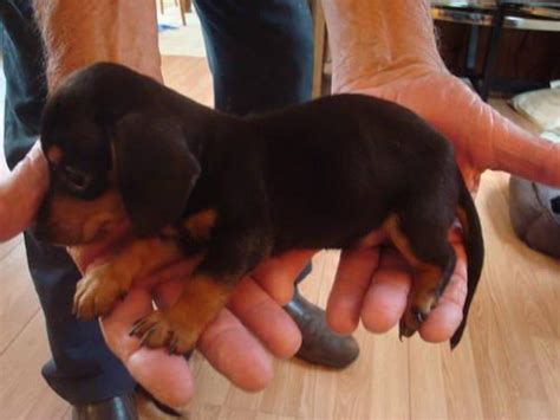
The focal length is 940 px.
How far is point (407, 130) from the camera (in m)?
0.841
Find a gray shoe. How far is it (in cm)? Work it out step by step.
Pixel: (320, 336)
Endpoints: (290, 302), (346, 366)
Apparent size = √((346 - 290)² + (366 - 302)²) = 85 px
Physical size ≈ 11.0 cm
Depth = focal length · physical size / apparent size = 940 · 11.0 / 85 = 121.6 cm
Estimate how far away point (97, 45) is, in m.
0.908
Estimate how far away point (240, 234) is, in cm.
78.8
